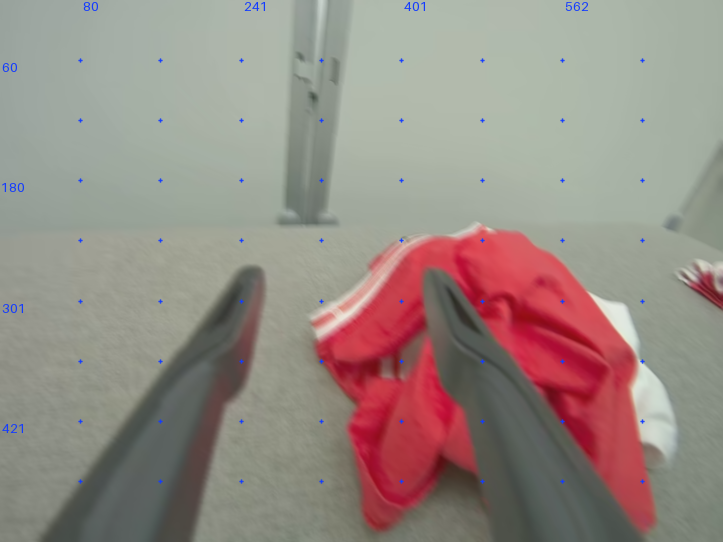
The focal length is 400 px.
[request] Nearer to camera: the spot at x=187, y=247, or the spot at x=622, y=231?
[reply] The spot at x=187, y=247.
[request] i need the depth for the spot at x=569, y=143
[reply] Approximately 81.0 cm.
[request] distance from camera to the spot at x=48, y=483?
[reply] Approximately 16.4 cm.
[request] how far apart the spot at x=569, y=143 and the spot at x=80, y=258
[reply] Approximately 85.6 cm.
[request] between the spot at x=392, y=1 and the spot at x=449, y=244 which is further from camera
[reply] The spot at x=392, y=1.
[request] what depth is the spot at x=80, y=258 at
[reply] Approximately 30.4 cm.
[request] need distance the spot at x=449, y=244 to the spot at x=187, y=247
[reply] Approximately 23.1 cm.
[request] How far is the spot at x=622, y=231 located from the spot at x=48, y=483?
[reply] Approximately 64.3 cm.
